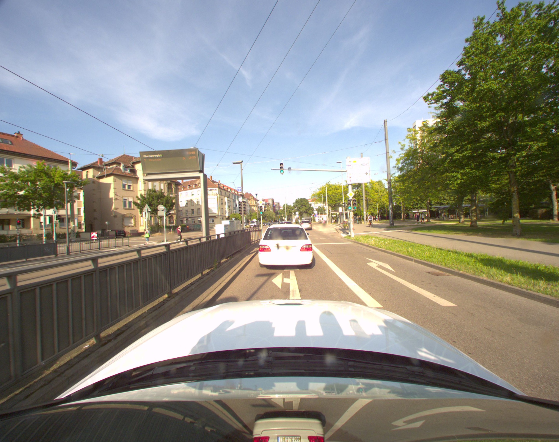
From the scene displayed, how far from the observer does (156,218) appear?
47.1 metres

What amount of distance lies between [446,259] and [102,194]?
2188 inches

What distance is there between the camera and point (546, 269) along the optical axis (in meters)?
4.92

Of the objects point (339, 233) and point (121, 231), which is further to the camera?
point (121, 231)

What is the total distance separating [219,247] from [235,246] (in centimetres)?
220

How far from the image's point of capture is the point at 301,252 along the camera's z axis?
608cm

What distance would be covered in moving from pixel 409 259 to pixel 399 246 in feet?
9.28

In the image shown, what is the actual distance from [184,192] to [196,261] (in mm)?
79926

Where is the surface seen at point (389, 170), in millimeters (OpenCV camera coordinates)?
(13608, -6171, 26793)

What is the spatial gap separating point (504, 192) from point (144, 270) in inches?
735

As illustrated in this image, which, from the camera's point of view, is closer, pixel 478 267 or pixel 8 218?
pixel 478 267

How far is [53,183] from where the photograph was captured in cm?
2574

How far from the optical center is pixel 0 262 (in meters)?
10.1

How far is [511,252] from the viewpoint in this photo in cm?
702

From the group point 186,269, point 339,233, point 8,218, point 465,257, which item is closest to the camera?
point 186,269

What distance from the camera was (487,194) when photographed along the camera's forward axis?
13928 mm

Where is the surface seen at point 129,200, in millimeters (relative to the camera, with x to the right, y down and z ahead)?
(-32222, -3991, 43911)

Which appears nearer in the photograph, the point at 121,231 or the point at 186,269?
the point at 186,269

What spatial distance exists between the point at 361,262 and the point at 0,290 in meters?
10.8

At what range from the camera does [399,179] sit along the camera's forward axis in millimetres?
21645

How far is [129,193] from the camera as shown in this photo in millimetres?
43994

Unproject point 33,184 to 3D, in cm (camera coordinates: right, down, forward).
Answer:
(-3209, -445, 2687)

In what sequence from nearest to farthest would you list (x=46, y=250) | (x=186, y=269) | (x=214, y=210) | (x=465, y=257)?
(x=186, y=269)
(x=465, y=257)
(x=46, y=250)
(x=214, y=210)
